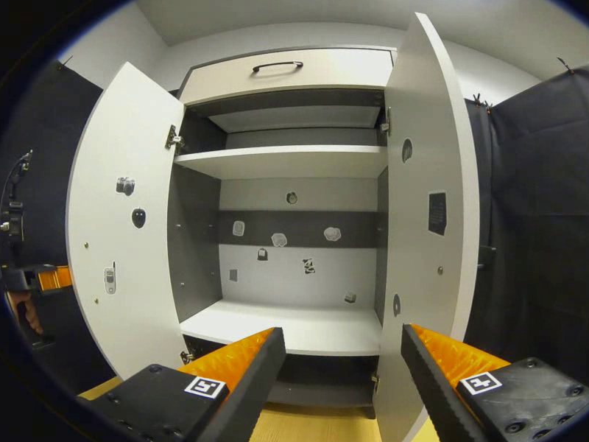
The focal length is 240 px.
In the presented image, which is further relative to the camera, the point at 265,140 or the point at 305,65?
the point at 265,140

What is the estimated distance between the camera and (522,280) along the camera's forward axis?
545 millimetres

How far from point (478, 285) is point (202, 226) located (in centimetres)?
114.3

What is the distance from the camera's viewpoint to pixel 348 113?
533 millimetres

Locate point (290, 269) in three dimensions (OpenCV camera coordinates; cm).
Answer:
(-1.5, 16.5, 69.2)

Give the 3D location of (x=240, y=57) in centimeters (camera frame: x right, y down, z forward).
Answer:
(-15.6, -43.7, 42.9)

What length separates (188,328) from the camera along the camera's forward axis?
0.453 metres

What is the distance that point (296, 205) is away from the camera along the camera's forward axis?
2.272 feet

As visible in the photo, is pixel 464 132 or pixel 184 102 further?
pixel 184 102

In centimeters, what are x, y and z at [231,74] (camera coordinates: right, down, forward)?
(-16.3, -37.0, 42.8)

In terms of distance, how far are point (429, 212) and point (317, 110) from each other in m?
0.459

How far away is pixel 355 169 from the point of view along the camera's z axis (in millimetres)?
527

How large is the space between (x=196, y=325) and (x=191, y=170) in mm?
416

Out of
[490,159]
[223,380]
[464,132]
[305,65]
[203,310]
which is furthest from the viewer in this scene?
[490,159]

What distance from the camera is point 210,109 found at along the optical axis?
489mm

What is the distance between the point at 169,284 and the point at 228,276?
284 mm

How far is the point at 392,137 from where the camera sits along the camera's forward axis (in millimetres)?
351

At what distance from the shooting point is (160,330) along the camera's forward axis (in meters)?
0.379

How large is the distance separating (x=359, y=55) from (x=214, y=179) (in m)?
0.539

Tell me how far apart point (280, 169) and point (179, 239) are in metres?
0.308

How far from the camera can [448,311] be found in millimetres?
142

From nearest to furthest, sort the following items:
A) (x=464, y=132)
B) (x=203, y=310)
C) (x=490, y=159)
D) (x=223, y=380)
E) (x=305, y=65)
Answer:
(x=223, y=380)
(x=464, y=132)
(x=305, y=65)
(x=203, y=310)
(x=490, y=159)

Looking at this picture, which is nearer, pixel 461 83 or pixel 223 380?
pixel 223 380
